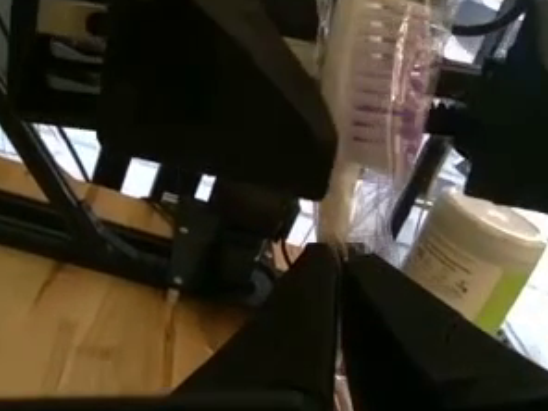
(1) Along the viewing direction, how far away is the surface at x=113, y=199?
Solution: 742mm.
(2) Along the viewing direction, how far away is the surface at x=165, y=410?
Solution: 36mm.
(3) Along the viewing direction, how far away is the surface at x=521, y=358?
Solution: 65mm.
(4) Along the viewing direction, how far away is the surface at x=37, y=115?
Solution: 160mm.
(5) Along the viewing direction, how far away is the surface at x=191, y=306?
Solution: 623mm.
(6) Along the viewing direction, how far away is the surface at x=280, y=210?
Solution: 601mm.
